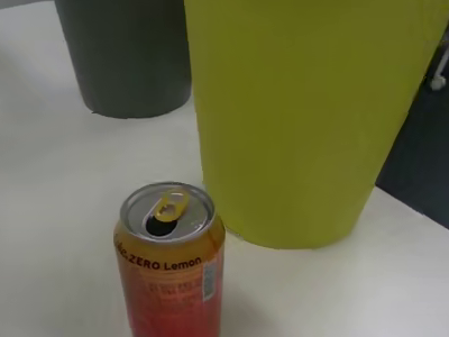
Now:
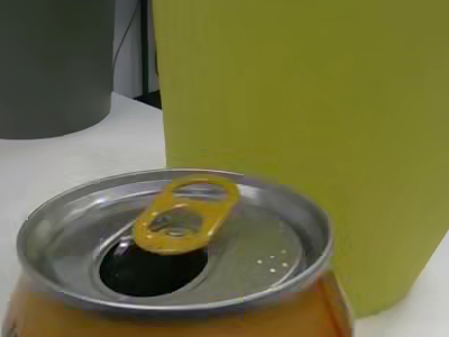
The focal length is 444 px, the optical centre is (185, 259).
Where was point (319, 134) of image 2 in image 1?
[260, 142]
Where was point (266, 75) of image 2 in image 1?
[234, 112]
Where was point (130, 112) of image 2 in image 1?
hidden
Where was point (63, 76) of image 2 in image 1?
[156, 77]
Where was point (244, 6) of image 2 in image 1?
[222, 81]
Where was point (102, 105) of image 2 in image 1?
[183, 95]
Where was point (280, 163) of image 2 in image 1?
[244, 155]
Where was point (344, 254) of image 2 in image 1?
[284, 206]
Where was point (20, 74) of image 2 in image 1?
[128, 76]
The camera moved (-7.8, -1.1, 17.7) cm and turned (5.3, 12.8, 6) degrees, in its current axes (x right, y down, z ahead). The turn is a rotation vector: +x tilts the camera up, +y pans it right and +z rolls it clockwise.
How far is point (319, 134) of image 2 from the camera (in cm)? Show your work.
In image 1: (260, 142)
Lens distortion: small
Without the rotation = (260, 142) rotated by (-5.3, -12.8, -6) degrees = (150, 184)
Disparity in x = 150 − 319 = -169 px
Pixels from centre = 150 − 185 = -35 px
Depth = (focal length × move right − pixels from centre × move ahead) / disparity = (444 × (-7.8) − (-35) × 17.7) / (-169) = (-3463.2 − (-619.5)) / (-169) = -2843.7 / (-169) = 16.8 cm
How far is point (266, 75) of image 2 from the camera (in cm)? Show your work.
In image 1: (234, 112)
Lens distortion: small
Without the rotation = (234, 112) rotated by (-5.3, -12.8, -6) degrees = (121, 157)
Disparity in x = 121 − 266 = -145 px
Pixels from centre = 121 − 185 = -64 px
Depth = (focal length × move right − pixels from centre × move ahead) / disparity = (444 × (-7.8) − (-64) × 17.7) / (-145) = (-3463.2 − (-1132.8)) / (-145) = -2330.4 / (-145) = 16.1 cm
